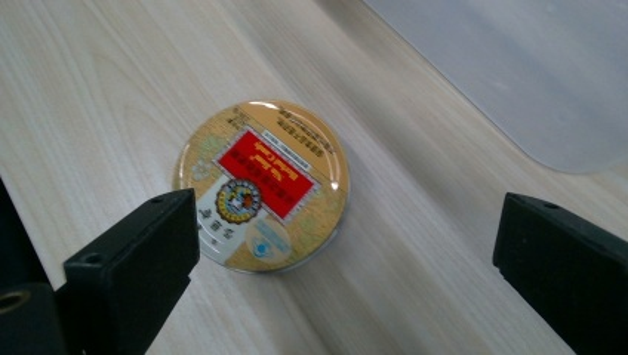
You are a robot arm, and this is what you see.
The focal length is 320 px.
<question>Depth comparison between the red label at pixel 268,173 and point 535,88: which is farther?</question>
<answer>Point 535,88.</answer>
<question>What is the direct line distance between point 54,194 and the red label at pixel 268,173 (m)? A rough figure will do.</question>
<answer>0.11 meters.</answer>
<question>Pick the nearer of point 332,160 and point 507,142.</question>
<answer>Point 332,160.</answer>
